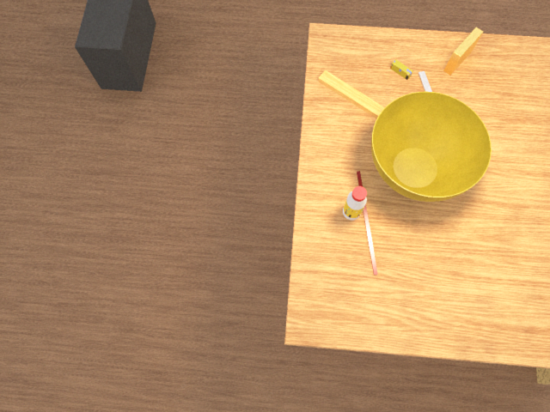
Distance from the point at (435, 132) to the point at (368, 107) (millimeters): 174
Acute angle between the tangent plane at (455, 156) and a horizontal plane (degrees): 49
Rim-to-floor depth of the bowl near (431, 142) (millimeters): 132
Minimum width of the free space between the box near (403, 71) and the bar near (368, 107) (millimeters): 113
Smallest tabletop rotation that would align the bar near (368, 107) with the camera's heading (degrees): 50
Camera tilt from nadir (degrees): 20
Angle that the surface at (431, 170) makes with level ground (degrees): 0
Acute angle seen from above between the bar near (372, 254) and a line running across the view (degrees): 84
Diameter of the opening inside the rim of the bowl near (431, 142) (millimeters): 251
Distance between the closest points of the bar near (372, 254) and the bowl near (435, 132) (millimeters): 55
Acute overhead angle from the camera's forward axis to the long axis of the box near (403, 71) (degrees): 46
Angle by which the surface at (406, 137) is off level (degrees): 45
